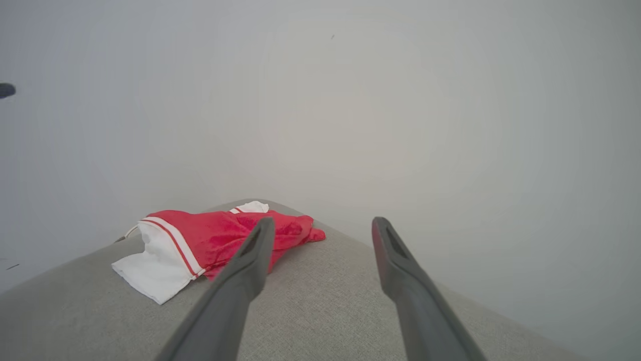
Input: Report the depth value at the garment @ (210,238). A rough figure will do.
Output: 33 centimetres
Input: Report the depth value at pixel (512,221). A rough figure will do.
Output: 39 centimetres
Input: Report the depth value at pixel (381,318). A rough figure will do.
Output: 29 centimetres
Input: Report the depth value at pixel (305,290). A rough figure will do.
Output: 32 centimetres
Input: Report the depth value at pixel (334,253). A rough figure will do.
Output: 40 centimetres
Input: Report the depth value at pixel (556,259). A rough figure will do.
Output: 36 centimetres
